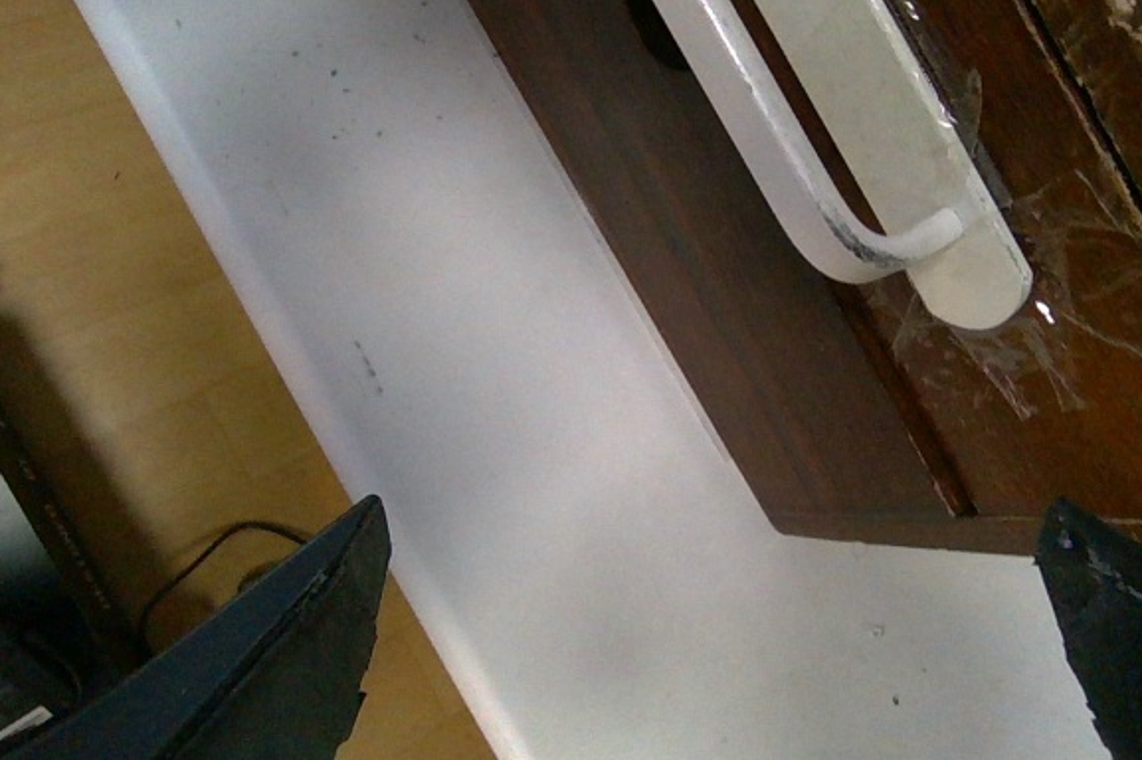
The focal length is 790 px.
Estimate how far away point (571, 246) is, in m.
0.317
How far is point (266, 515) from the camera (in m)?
0.943
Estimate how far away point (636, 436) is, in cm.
31.2
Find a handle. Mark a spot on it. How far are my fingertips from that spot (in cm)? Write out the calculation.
Where the fingertips would meet: pixel (695, 519), depth ~ 10.0 cm
Handle: pixel (877, 103), depth ~ 16.5 cm
Ahead = object depth - fingertip depth = 16.5 - 10.0 = 6.5 cm
Right of the fingertips ~ 4.3 cm
Down from the fingertips ~ -7.3 cm
Distance = sqrt(ahead**2 + right**2 + down**2) = sqrt(6.5**2 + 4.3**2 + (-7.3)**2) = 10.7 cm
